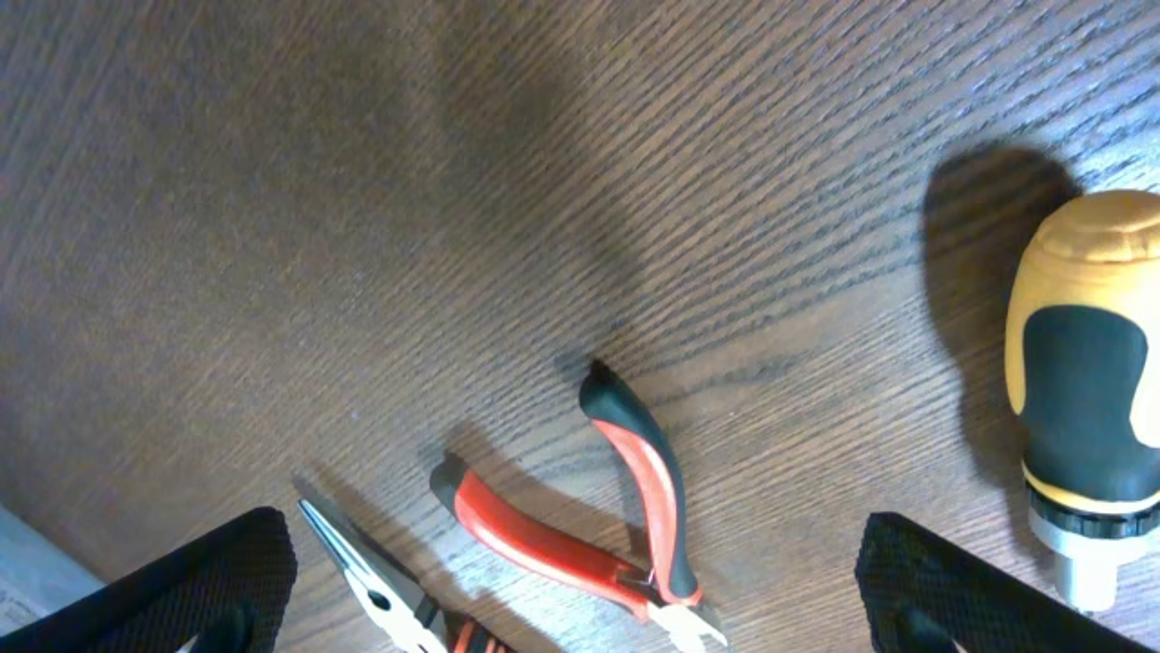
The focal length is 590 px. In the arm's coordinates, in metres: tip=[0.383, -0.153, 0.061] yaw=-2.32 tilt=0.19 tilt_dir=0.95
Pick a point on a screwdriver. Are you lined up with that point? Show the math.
Screwdriver: at (1084, 292)
Going straight down, the gripper lands at: (625, 343)
Gap right in the image ~ 0.085 m
Gap up in the image ~ 0.032 m
Image right, in the arm's axes = (cos(yaw), sin(yaw)) = (cos(-2.32), sin(-2.32)) = (-0.681, -0.732)
Image up, in the arm's axes = (-sin(yaw), cos(yaw)) = (0.732, -0.681)
Move = gap right * image right + gap up * image up = 0.085 * (-0.681, -0.732) + 0.032 * (0.732, -0.681) = (-0.034, -0.084) m
Goal = tip + move = (0.383, -0.153) + (-0.034, -0.084) = (0.349, -0.237) m
Length of the move = sqrt((-0.034)**2 + (-0.084)**2) = 0.091 m
Lined up (within 0.02 m)? 0.091 >= 0.02, so no
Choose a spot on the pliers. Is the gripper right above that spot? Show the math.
Pliers: at (530, 543)
Going straight down, the gripper lands at: (625, 343)
Gap right in the image ~ -0.027 m
Gap up in the image ~ -0.070 m
Image right, in the arm's axes = (cos(yaw), sin(yaw)) = (cos(-2.32), sin(-2.32)) = (-0.681, -0.732)
Image up, in the arm's axes = (-sin(yaw), cos(yaw)) = (0.732, -0.681)
Move = gap right * image right + gap up * image up = -0.027 * (-0.681, -0.732) + (-0.070) * (0.732, -0.681) = (-0.033, 0.067) m
Goal = tip + move = (0.383, -0.153) + (-0.033, 0.067) = (0.350, -0.086) m
Length of the move = sqrt((-0.033)**2 + 0.067**2) = 0.075 m
Lined up (within 0.02 m)? 0.075 >= 0.02, so no
